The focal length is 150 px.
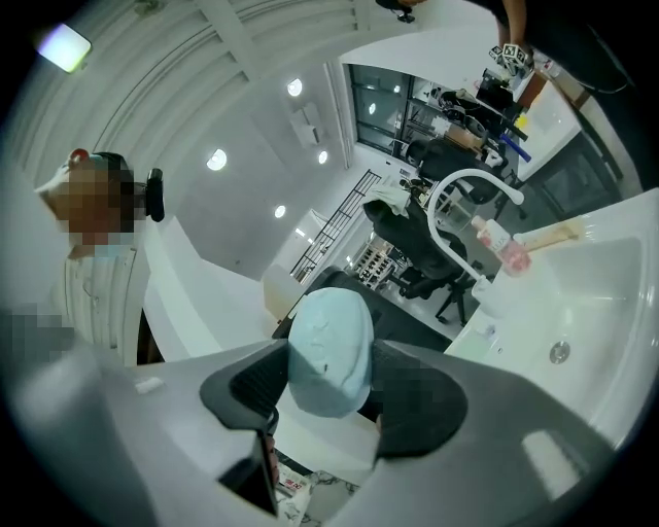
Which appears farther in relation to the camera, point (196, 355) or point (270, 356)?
point (196, 355)

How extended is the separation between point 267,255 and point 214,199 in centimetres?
347.8

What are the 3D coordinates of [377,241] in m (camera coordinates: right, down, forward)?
(1.712, -0.742, 5.389)

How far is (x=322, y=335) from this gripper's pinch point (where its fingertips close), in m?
0.006

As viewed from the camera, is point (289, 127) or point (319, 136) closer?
point (289, 127)

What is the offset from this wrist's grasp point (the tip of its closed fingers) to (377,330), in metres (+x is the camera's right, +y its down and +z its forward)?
(0.221, 0.255, 0.538)

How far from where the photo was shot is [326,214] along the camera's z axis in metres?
6.575

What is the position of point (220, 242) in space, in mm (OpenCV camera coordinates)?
(-3941, -716, 4953)

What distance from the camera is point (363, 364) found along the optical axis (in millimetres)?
95

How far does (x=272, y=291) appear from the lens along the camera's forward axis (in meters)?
1.854

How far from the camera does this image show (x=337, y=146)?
5546 millimetres

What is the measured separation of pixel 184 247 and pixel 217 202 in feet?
14.848

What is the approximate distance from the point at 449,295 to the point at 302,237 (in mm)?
6142

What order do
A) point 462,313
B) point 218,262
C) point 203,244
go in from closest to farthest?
point 462,313, point 203,244, point 218,262

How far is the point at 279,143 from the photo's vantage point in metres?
4.138

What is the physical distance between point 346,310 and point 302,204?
23.573ft

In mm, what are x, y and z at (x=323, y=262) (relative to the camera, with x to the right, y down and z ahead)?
(-232, 37, 6341)

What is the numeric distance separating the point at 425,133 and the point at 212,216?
718.1 cm

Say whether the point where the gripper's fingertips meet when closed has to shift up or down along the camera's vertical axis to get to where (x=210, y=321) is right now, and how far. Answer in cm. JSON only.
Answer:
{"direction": "down", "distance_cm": 17.7}

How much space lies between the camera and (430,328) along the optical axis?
2.173 feet

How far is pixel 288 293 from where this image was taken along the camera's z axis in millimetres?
1722

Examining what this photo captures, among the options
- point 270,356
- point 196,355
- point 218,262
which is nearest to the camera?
point 270,356

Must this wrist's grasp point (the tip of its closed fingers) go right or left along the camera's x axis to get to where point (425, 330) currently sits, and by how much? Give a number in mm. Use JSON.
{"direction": "right", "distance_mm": 470}

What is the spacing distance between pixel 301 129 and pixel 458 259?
5.870 metres

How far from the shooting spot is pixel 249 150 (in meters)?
3.685

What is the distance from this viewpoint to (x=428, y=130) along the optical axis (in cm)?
333.2
